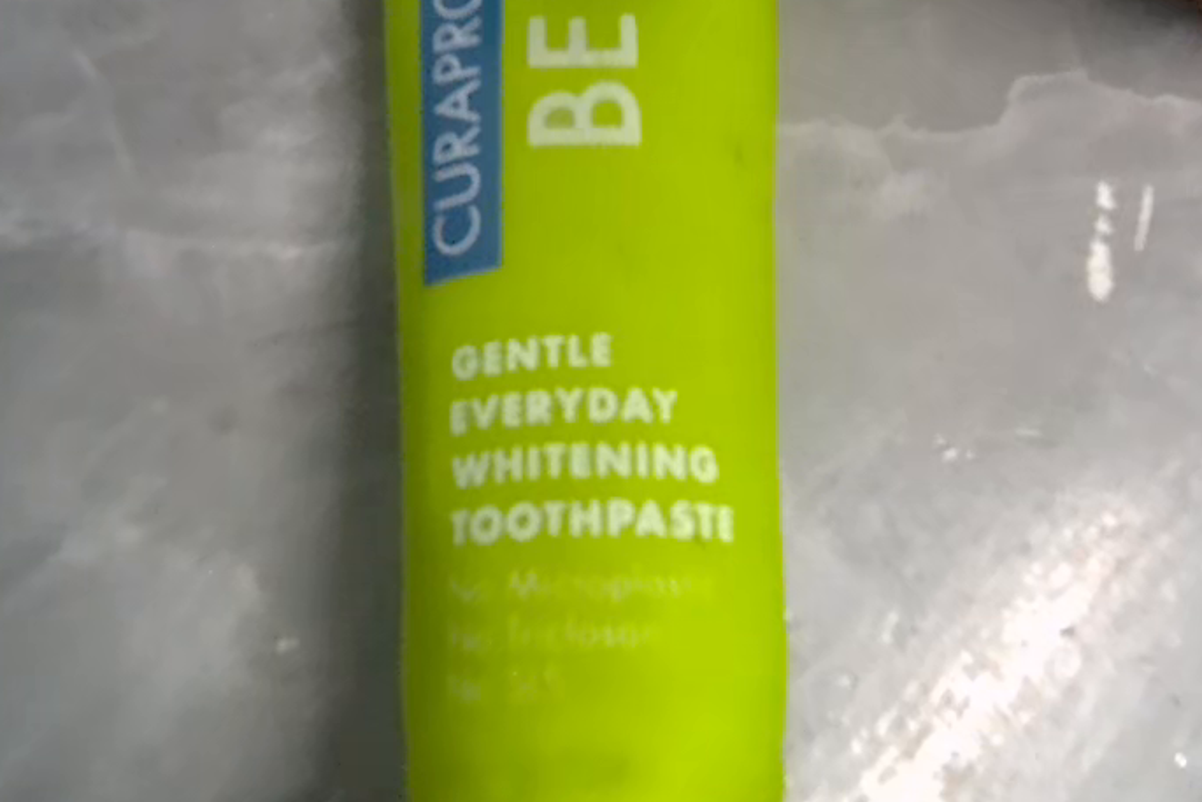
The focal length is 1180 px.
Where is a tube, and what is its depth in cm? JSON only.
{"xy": [578, 236], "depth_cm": 9.5}
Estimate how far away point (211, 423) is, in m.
0.109
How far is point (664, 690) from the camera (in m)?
0.087
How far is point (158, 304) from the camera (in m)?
0.111
